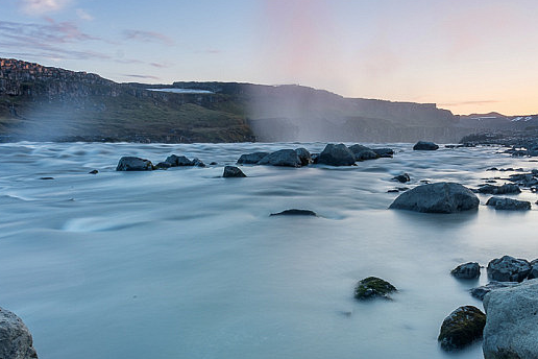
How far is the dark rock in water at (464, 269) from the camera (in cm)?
519.5
